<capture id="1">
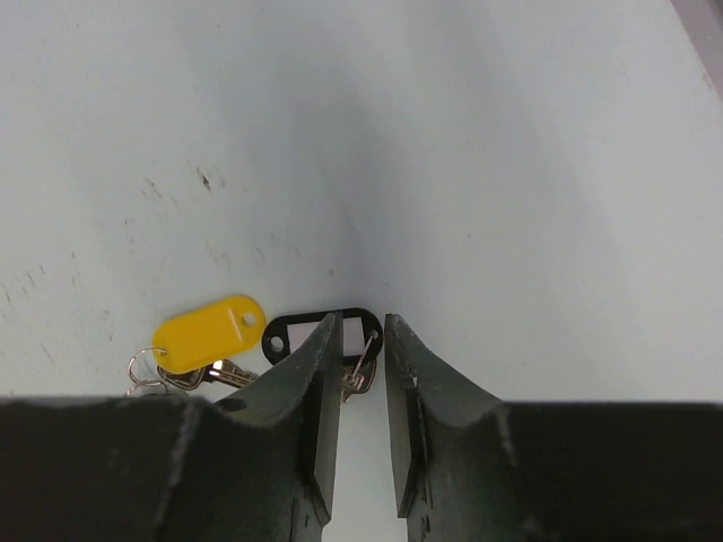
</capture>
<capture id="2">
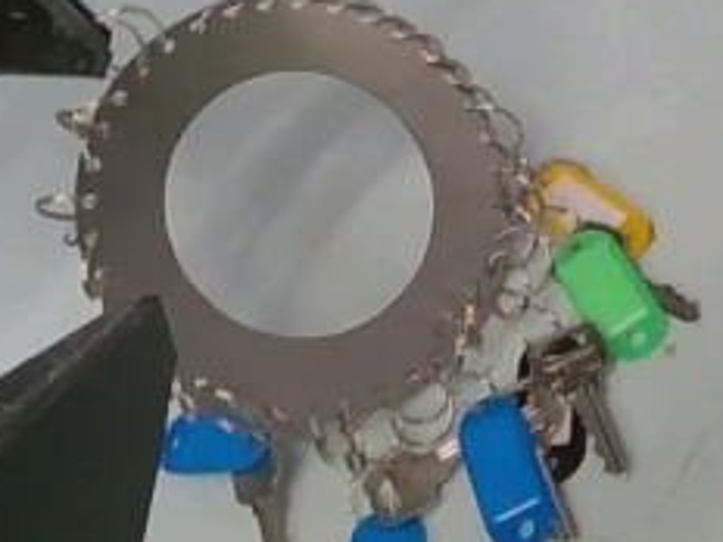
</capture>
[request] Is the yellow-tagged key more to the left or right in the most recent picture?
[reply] Right
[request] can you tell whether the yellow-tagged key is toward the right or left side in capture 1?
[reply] Left
